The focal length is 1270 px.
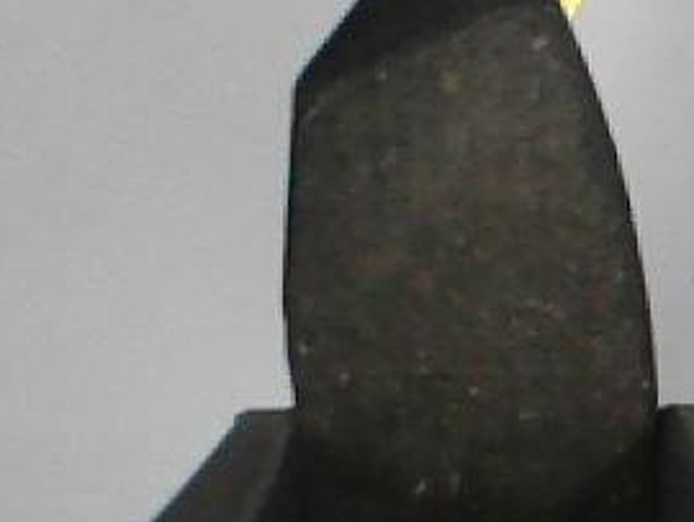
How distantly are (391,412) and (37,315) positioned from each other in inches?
41.24

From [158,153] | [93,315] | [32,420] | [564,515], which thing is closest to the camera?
[564,515]

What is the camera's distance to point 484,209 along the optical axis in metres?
0.128

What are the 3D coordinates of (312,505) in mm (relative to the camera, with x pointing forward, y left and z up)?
(125, 3, -23)

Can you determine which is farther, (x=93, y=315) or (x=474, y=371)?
(x=93, y=315)

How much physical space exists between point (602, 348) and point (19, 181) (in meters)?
1.410

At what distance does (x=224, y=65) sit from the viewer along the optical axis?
1.547m

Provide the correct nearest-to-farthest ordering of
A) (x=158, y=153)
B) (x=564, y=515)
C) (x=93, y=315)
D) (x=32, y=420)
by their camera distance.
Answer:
(x=564, y=515) < (x=32, y=420) < (x=93, y=315) < (x=158, y=153)

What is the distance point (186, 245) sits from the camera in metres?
1.391

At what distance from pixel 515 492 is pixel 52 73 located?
154.1 cm

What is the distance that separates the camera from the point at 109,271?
4.450ft

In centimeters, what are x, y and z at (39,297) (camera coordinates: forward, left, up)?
(114.5, 26.5, -3.0)

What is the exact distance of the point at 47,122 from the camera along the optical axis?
1.544m

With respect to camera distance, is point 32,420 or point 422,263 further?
point 32,420

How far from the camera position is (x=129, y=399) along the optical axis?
1284 millimetres

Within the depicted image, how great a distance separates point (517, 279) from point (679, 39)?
960 mm

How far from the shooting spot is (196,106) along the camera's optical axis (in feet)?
4.958

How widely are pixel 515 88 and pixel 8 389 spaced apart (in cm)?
103.3

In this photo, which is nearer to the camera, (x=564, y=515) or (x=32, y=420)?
(x=564, y=515)

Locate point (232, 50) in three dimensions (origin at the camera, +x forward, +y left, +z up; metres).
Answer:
(1.560, 0.139, 0.258)

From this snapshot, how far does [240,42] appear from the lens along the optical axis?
156.7 cm

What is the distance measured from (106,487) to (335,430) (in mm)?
1148

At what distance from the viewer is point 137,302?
4.427 feet
